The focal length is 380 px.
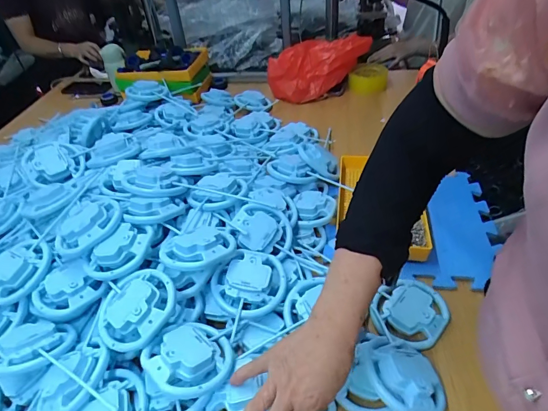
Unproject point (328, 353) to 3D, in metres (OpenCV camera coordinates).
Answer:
(0.055, 0.150, 0.381)

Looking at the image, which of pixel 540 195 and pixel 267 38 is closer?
pixel 540 195

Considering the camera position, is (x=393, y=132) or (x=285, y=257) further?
(x=285, y=257)

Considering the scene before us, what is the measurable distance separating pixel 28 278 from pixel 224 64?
1013mm

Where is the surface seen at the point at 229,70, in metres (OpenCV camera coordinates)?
(-0.156, -0.477, 1.324)

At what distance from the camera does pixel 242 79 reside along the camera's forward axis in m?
1.315

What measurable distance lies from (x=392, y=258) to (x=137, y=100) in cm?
83.6

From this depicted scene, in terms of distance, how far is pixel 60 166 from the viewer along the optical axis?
28.02 inches

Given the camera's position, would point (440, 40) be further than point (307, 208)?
No

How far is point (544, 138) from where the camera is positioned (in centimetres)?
23.8

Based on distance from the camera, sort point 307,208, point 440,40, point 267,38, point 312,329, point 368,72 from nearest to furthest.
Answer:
point 312,329
point 440,40
point 307,208
point 368,72
point 267,38

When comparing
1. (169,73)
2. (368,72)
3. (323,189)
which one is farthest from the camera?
(368,72)

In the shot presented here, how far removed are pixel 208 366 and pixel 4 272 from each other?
1.129 feet

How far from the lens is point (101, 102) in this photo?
1.258 m

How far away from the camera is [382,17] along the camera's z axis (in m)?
1.599

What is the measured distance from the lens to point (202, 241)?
1.695 ft

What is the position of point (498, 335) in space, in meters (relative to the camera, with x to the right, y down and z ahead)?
(0.212, 0.123, 0.354)

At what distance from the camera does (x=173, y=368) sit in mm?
423

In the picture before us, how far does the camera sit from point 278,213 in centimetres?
62.5

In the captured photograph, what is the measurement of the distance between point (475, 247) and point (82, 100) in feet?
4.272

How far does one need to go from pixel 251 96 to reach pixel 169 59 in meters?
0.295

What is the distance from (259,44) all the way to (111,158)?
982 mm

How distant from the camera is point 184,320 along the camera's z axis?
1.678ft
